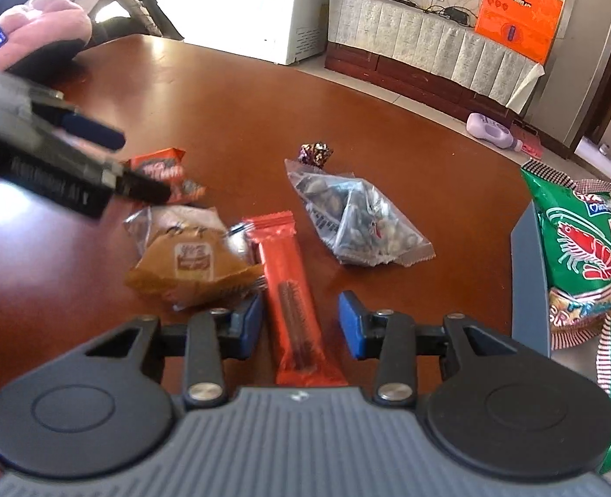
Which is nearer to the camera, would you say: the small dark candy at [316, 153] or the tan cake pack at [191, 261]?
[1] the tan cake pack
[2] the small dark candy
[1]
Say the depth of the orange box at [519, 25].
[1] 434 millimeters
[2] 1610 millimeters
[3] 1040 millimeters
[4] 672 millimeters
[3]
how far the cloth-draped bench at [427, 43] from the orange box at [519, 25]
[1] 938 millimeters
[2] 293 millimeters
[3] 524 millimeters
[3]
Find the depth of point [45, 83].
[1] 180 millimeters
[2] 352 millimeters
[2]
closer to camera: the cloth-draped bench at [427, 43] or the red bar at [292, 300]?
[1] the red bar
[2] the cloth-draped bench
[1]
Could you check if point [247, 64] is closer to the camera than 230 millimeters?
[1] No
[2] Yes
[1]
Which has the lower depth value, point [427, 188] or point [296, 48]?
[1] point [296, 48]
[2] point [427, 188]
[2]
